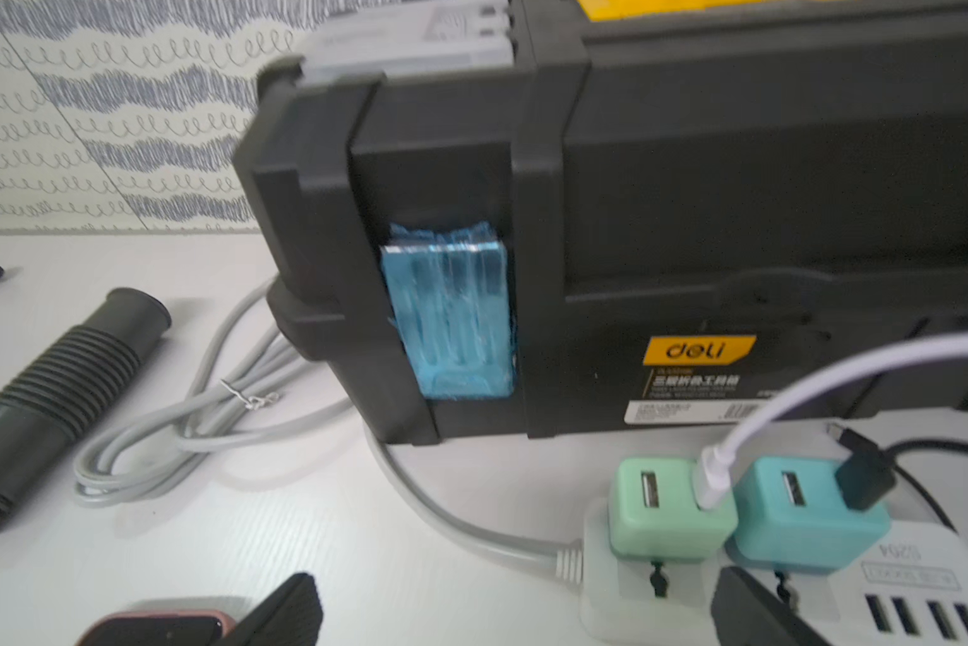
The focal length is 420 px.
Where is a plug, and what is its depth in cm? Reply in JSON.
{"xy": [802, 530], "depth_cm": 14.6}
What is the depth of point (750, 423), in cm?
11.6
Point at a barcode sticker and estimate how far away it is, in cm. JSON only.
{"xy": [646, 412], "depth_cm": 23.1}
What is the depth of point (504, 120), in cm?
14.0
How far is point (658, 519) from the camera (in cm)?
14.7
